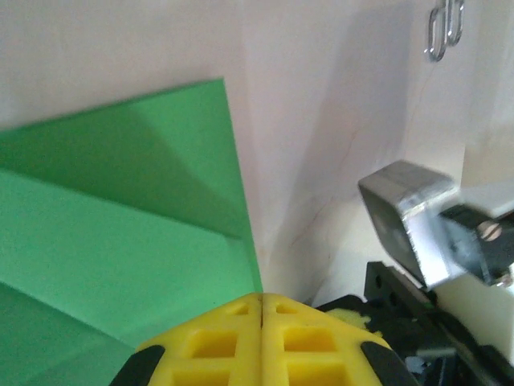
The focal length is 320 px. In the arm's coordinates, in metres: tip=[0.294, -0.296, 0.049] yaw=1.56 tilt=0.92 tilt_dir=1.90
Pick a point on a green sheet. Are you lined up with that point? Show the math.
Green sheet: at (125, 239)
Going straight down, the gripper lands at: (193, 280)
Gap right in the picture: about -0.024 m
Gap up in the picture: about 0.022 m
Picture right, in the arm's axes = (cos(yaw), sin(yaw)) = (cos(1.56), sin(1.56)) = (0.011, 1.000)
Picture up, in the arm's axes = (-sin(yaw), cos(yaw)) = (-1.000, 0.011)
Move = gap right * picture right + gap up * picture up = -0.024 * (0.011, 1.000) + 0.022 * (-1.000, 0.011) = (-0.022, -0.024) m
New position = tip + move = (0.294, -0.296) + (-0.022, -0.024) = (0.272, -0.320) m
Length of the move = sqrt((-0.022)^2 + (-0.024)^2) = 0.033 m
Lined up (within 0.02 m)? 0.033 >= 0.02, so no
